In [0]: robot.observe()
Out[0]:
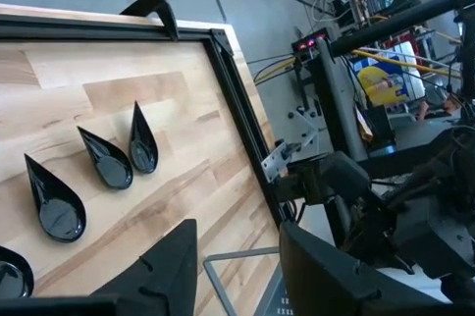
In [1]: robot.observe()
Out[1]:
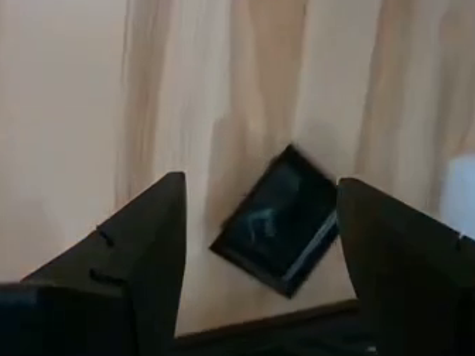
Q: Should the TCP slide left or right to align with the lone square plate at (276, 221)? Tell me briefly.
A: My answer: right.
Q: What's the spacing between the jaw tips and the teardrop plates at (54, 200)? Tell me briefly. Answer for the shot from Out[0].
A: About 26.4 cm from the teardrop plates at (54, 200).
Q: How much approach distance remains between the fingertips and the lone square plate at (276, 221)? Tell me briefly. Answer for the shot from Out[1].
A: Looks like 10.2 cm.
